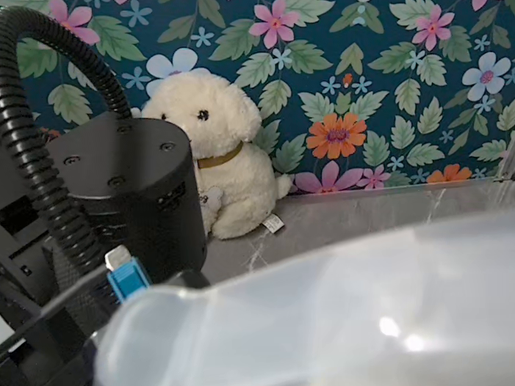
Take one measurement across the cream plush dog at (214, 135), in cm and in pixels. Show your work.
Real span ≈ 22.6 cm
Edge pixels: (177, 73), (263, 218)
Apparent span = sqrt((263 - 177)^2 + (218 - 73)^2) = 169 px
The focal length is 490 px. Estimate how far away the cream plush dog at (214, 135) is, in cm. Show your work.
Depth = focal length * real span / apparent span = 490 * 22.6 / 169 = 65.5 cm
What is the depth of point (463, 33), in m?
0.768
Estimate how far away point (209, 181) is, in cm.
66.7
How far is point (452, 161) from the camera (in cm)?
92.8
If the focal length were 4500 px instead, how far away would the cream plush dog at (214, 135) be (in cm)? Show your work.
Depth = focal length * real span / apparent span = 4500 * 22.6 / 169 = 601.8 cm
